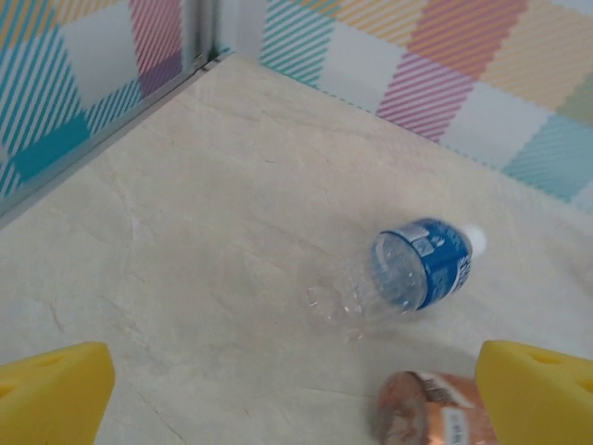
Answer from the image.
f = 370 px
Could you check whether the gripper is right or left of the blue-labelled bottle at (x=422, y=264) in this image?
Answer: left
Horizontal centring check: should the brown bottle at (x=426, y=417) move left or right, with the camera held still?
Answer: left
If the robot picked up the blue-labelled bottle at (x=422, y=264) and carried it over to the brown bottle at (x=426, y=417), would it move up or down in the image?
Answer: down
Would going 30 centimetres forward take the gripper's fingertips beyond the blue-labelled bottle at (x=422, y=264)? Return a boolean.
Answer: True
